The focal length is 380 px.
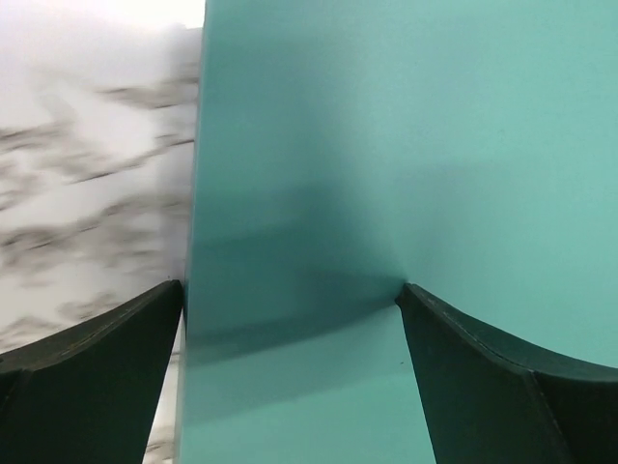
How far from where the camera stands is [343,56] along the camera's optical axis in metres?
0.121

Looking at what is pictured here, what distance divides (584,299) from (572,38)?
10.7 centimetres

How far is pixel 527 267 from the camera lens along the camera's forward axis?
0.155 metres

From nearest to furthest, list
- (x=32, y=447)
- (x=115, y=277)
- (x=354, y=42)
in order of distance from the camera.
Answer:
1. (x=32, y=447)
2. (x=354, y=42)
3. (x=115, y=277)

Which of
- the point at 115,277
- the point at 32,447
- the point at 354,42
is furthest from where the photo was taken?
the point at 115,277

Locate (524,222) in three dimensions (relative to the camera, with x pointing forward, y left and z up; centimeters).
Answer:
(14.9, -8.5, 0.6)

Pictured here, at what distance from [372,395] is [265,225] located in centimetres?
9.1

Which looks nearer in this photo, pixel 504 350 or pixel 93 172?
pixel 504 350

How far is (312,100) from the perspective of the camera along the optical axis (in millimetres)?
126

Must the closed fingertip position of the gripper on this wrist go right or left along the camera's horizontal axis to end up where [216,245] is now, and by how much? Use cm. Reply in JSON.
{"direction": "left", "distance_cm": 2.8}

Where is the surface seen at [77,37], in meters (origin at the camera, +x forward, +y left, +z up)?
(0.112, 0.070, 0.060)

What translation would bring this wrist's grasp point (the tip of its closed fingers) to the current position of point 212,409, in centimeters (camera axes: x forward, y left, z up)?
(1.0, 3.5, -5.4)

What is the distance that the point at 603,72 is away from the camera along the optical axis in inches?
5.20

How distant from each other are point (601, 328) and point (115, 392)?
19.6cm

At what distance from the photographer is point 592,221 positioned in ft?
0.503

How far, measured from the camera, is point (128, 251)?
0.477ft

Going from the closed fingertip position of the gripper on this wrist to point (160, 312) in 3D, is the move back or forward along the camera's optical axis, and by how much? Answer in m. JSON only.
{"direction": "back", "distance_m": 0.032}

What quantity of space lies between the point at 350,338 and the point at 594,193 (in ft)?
0.374

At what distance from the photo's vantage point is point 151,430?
10.9 cm

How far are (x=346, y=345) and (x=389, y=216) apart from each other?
0.057 meters

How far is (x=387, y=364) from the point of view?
0.162 meters

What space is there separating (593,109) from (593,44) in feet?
0.073

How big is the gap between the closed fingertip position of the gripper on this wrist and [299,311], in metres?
0.011

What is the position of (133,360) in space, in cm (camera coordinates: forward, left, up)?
(9.9, 4.7, -3.2)

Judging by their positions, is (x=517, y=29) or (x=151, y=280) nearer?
(x=517, y=29)

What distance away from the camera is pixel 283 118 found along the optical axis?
127 mm

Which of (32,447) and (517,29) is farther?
(517,29)
